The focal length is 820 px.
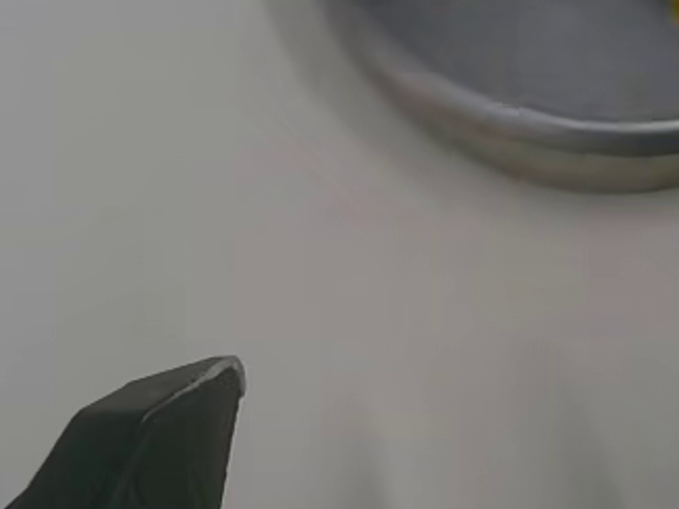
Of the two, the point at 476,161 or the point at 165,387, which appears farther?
the point at 476,161

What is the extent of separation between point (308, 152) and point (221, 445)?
0.094 metres

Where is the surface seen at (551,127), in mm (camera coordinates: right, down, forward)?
(41, -24, 155)

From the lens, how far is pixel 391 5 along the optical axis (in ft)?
0.674

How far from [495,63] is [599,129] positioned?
4.5cm

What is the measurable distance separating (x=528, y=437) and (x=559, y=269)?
0.117 ft

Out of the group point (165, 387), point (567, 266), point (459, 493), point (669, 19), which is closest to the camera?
point (165, 387)

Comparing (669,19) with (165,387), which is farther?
(669,19)

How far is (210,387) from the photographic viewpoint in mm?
93

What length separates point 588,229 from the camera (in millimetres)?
160

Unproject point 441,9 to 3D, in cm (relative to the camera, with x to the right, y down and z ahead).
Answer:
(2.6, -6.0, 20.3)

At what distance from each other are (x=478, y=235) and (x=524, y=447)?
0.148 ft

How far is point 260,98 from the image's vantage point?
0.190 m

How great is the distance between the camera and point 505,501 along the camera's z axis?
0.431 ft

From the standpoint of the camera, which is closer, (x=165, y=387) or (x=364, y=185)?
(x=165, y=387)

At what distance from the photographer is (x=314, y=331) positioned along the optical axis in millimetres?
154

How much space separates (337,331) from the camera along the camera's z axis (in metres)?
0.154

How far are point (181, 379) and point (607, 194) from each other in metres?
0.107

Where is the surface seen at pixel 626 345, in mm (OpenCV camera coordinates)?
(53, 17, 144)

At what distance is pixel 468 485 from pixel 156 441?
0.238 feet

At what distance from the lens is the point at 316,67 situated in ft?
0.638

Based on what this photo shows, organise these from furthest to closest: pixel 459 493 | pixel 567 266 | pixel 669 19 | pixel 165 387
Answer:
pixel 669 19
pixel 567 266
pixel 459 493
pixel 165 387

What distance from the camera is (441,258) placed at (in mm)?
160
